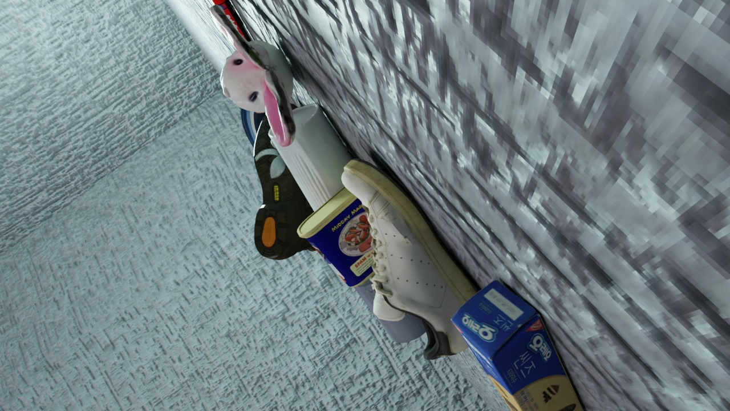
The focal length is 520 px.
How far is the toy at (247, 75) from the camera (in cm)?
61.5
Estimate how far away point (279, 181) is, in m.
0.764
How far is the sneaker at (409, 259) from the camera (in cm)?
56.4
